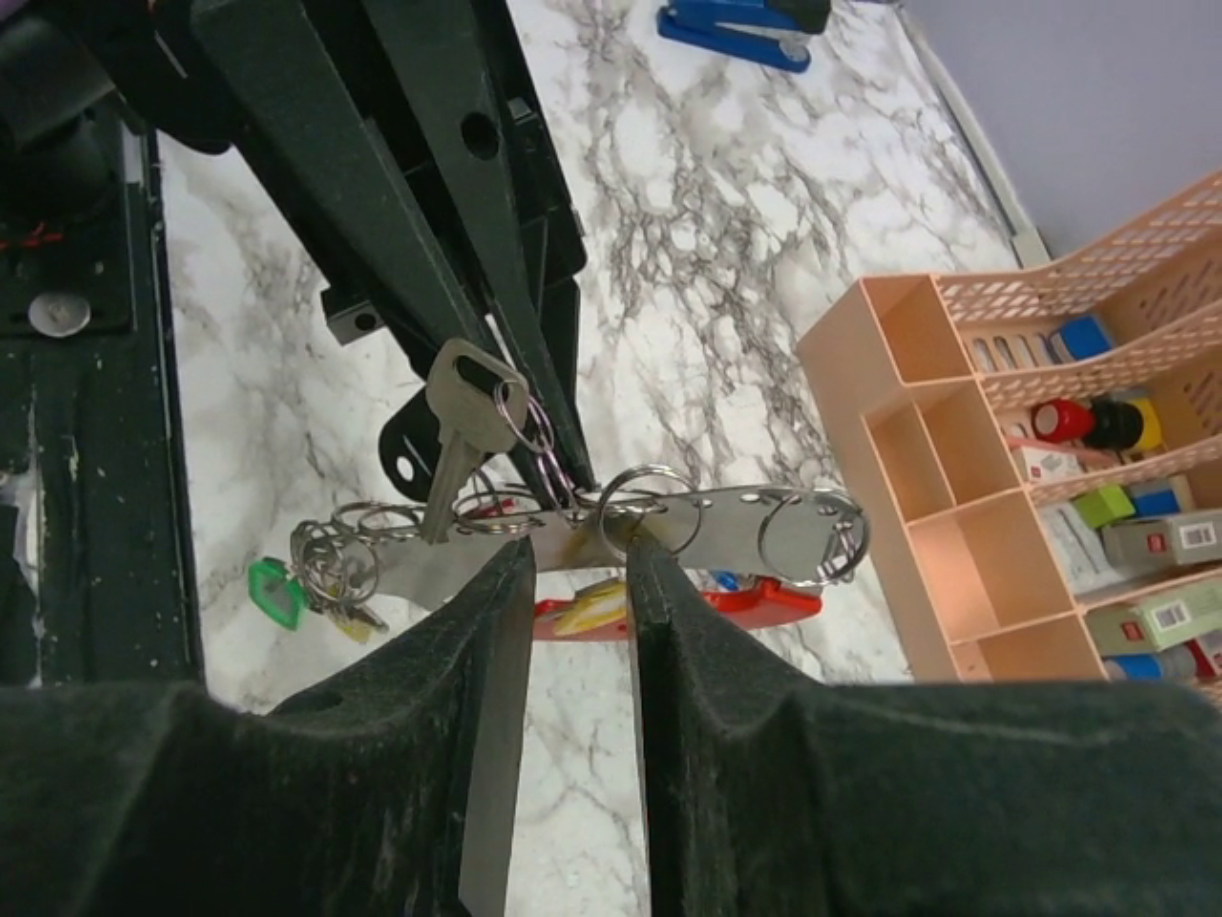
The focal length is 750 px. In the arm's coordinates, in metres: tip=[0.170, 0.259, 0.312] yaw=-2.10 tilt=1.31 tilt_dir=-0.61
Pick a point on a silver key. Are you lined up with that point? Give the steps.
Silver key: pixel (472, 425)
Spot straight below the gripper: (438, 711)
Gap right in the image ≈ -0.022 m, after correcting for the viewing angle (in raw pixels, the point is right of the landing spot)
Gap up in the image ≈ 0.028 m
Image right, in the arm's axes = (cos(yaw), sin(yaw)) = (cos(-2.10), sin(-2.10)) = (-0.505, -0.863)
Image up, in the arm's axes = (-sin(yaw), cos(yaw)) = (0.863, -0.505)
Move = gap right × image right + gap up × image up = -0.022 × (-0.505, -0.863) + 0.028 × (0.863, -0.505) = (0.035, 0.005) m
Target = tip + move = (0.170, 0.259) + (0.035, 0.005) = (0.205, 0.264) m
Length of the move = √(0.035² + 0.005²) = 0.035 m
Lined up (within 0.02 m)? 0.035 ≥ 0.02, so no
